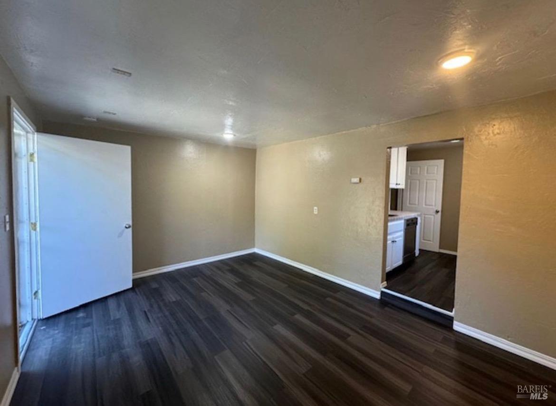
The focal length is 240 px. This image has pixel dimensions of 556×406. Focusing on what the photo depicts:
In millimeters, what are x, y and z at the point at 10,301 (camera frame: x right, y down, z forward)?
(-2021, 742, 1780)

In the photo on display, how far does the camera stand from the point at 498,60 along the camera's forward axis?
1.53 meters

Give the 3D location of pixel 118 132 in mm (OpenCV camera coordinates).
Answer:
(-2479, -1094, 3650)

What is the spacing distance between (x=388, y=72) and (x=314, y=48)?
659mm

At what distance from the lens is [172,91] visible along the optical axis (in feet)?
7.05

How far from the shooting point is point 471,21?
1191 millimetres

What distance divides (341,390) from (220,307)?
1702mm

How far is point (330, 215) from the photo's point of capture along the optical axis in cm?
387

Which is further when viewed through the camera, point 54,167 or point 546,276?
point 54,167

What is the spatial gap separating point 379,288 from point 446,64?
2.70m

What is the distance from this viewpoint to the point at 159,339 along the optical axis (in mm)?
2365

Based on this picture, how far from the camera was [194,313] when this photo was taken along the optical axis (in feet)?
9.36

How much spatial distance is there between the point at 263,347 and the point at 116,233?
8.41ft

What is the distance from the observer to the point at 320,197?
13.2 feet

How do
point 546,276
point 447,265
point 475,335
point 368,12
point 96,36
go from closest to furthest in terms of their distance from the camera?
1. point 368,12
2. point 96,36
3. point 546,276
4. point 475,335
5. point 447,265

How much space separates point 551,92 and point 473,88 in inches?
27.0

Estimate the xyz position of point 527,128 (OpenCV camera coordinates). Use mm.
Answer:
(2245, -674, 2121)

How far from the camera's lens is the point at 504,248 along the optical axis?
2258 millimetres

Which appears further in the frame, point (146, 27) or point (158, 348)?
point (158, 348)

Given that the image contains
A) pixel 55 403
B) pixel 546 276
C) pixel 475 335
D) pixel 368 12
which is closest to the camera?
pixel 368 12

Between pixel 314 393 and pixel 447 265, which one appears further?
pixel 447 265

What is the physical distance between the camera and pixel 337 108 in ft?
8.40

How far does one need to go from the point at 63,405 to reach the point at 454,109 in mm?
4235
